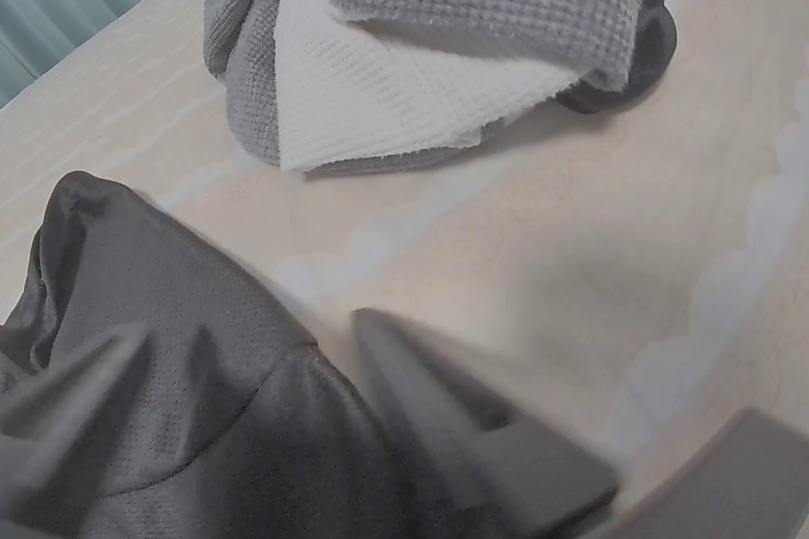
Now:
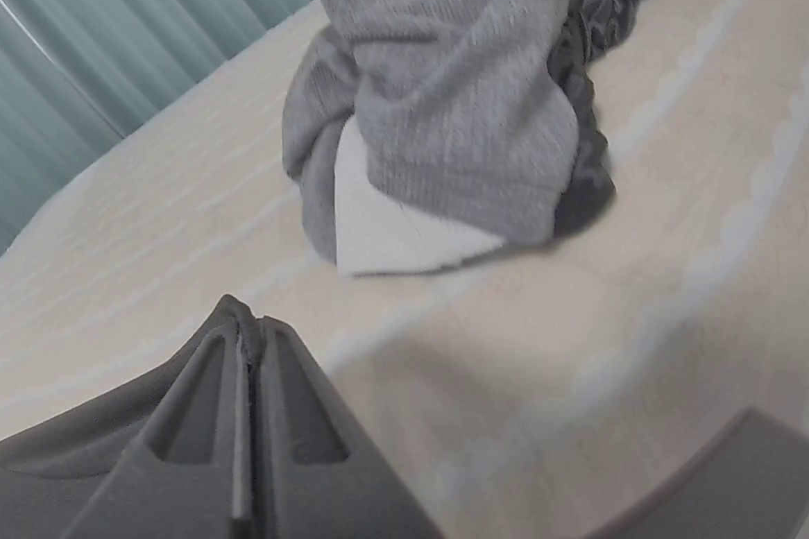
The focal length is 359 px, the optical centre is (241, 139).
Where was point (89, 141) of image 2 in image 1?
[3, 87]
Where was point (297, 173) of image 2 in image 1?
[223, 64]
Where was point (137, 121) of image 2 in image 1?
[54, 61]
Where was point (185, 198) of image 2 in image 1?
[89, 120]
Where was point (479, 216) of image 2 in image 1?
[546, 21]
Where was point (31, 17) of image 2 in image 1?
out of view
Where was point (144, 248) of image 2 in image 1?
[37, 179]
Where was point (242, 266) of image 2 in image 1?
[147, 183]
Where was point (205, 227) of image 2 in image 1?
[106, 145]
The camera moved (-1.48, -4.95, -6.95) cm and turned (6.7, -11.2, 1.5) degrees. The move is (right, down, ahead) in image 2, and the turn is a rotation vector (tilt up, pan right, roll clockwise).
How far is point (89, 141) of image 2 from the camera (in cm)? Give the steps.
In image 1: (3, 87)
Lens distortion: too large to triangulate
Depth by eye ≈ 150.7 cm
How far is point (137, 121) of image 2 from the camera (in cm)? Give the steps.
In image 1: (54, 61)
Lens distortion: too large to triangulate
Depth by eye ≈ 149.0 cm
